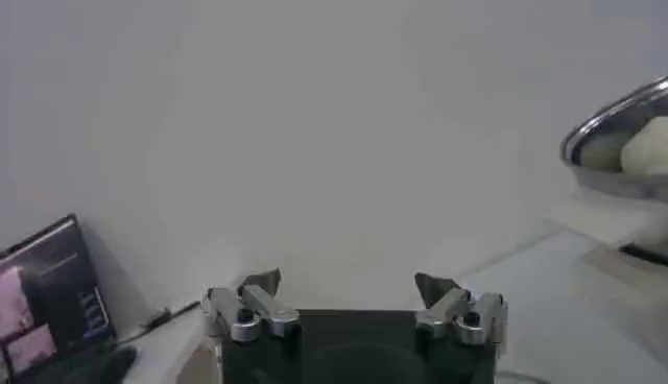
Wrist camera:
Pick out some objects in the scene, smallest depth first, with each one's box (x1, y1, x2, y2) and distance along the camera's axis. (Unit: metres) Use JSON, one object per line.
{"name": "white round food item", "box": [621, 117, 668, 175], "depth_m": 0.335}
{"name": "metal bowl", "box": [560, 75, 668, 202], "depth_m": 0.365}
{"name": "black computer monitor", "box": [0, 215, 116, 378], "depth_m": 0.660}

